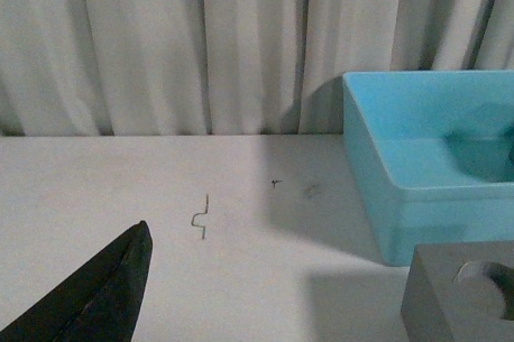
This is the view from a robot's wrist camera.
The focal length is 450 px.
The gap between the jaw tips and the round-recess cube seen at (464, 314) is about 24 cm.
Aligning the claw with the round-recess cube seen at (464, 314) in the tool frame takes 11 cm to the right and 18 cm down.
